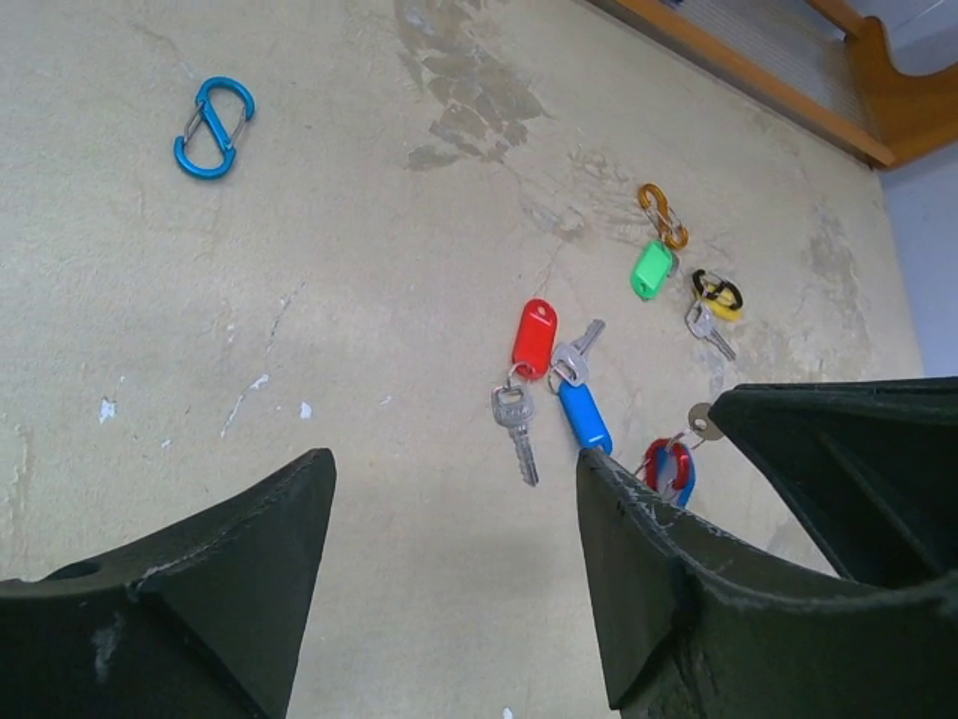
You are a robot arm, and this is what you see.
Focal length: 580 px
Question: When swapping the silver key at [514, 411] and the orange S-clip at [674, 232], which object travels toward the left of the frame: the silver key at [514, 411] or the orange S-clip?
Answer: the orange S-clip

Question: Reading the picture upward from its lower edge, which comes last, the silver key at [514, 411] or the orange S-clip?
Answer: the orange S-clip

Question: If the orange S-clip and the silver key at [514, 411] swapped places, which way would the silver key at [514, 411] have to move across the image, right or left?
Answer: right

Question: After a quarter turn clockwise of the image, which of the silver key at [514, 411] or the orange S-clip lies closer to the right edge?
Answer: the orange S-clip

